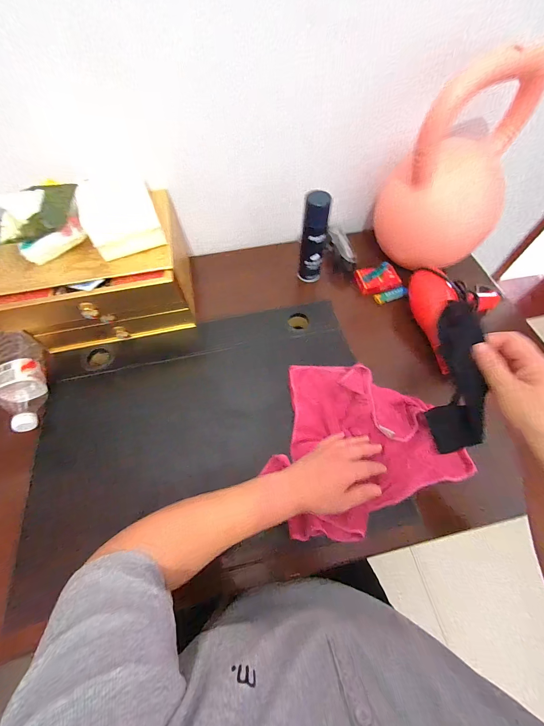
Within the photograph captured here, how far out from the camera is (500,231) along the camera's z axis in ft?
3.352

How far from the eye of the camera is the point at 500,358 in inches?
12.41

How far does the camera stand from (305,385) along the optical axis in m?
0.523

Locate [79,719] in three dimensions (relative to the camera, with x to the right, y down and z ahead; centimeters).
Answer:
(-11.4, 21.2, 16.8)

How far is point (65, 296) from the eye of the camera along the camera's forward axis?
1.502ft

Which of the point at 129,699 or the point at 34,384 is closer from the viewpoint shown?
the point at 129,699

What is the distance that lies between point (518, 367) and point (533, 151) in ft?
3.282

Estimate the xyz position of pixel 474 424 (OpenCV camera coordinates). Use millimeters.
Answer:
(250, 76, 349)

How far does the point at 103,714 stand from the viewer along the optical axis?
6.73 inches

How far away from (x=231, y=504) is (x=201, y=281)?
622mm

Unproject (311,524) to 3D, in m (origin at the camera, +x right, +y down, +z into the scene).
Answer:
(0.059, 0.238, 0.417)

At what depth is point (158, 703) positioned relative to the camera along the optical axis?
0.626 ft

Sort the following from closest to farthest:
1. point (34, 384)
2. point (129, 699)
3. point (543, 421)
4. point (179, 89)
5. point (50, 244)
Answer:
1. point (129, 699)
2. point (543, 421)
3. point (50, 244)
4. point (34, 384)
5. point (179, 89)

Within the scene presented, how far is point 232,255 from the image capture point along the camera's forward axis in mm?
793

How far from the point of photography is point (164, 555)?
0.298 metres

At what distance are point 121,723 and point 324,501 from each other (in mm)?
257

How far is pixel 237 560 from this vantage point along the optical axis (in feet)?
1.802

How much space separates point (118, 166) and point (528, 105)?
92.2 cm

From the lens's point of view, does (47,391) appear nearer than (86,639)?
No

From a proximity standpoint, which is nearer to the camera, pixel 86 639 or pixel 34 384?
pixel 86 639

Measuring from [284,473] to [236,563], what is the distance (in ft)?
1.032

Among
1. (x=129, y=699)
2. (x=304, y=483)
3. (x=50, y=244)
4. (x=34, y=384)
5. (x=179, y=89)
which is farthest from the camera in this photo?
(x=179, y=89)

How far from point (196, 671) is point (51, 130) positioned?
1.057 metres
